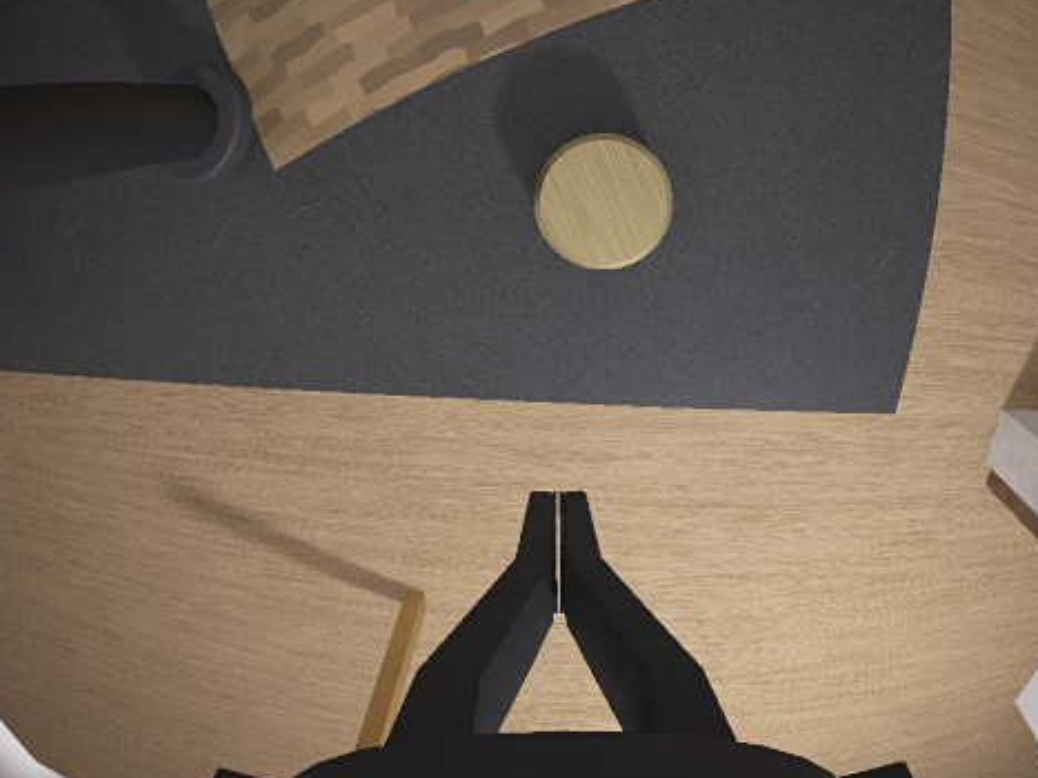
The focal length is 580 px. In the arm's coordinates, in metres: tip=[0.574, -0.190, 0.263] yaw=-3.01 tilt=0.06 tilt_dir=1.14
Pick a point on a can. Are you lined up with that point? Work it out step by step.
Can: at (603, 201)
Spot straight below the gripper: (570, 276)
Offset right in the picture ≈ 0.020 m
Offset up in the picture ≈ 0.056 m
Picture right, in the arm's axes = (cos(yaw), sin(yaw)) = (cos(-3.01), sin(-3.01)) = (-0.991, -0.131)
Picture up, in the arm's axes = (-sin(yaw), cos(yaw)) = (0.131, -0.991)
Move = offset right × picture right + offset up × picture up = 0.020 × (-0.991, -0.131) + 0.056 × (0.131, -0.991) = (-0.012, -0.058) m
Goal = tip + move = (0.574, -0.190) + (-0.012, -0.058) = (0.562, -0.248) m
Length of the move = √((-0.012)² + (-0.058)²) = 0.059 m
Lined up (within 0.02 m)? 0.059 ≥ 0.02, so no
